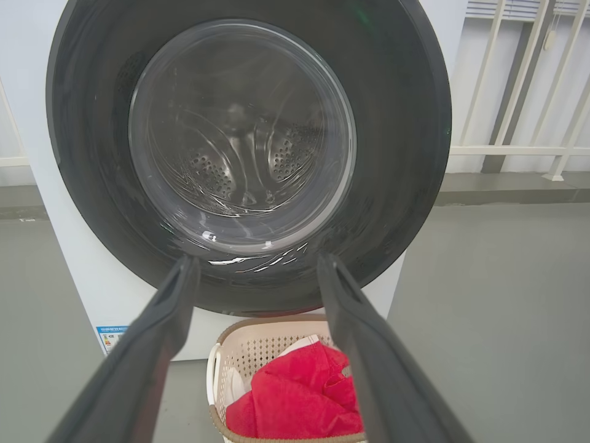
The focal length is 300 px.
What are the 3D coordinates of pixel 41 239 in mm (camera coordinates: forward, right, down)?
(889, -841, 56)

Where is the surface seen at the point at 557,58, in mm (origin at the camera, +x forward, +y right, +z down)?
(1326, 1077, -670)

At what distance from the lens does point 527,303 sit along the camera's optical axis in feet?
3.124

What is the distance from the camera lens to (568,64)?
52.67 inches

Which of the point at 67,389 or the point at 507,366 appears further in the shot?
the point at 507,366

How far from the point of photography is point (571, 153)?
1494mm

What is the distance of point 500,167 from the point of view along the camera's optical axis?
157.6 centimetres

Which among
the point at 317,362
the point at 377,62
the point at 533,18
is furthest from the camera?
the point at 533,18

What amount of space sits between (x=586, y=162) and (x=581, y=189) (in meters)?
0.149

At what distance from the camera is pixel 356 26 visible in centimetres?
37.3

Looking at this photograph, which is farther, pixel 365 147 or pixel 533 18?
pixel 533 18

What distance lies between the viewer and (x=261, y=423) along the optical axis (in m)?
0.457

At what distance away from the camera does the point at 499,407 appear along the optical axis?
629 millimetres

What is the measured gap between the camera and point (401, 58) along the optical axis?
1.253 feet

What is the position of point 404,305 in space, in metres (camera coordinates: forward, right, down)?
(0.872, 0.306, 0.238)

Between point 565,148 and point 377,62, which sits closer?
point 377,62

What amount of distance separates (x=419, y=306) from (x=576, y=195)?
1.274 meters

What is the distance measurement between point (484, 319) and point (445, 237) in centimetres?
44.4

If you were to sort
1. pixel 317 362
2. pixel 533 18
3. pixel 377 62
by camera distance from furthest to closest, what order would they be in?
pixel 533 18, pixel 317 362, pixel 377 62

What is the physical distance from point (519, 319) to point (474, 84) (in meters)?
1.002

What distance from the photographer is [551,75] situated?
53.47 inches

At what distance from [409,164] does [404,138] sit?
0.117 feet

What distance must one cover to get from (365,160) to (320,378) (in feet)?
1.248
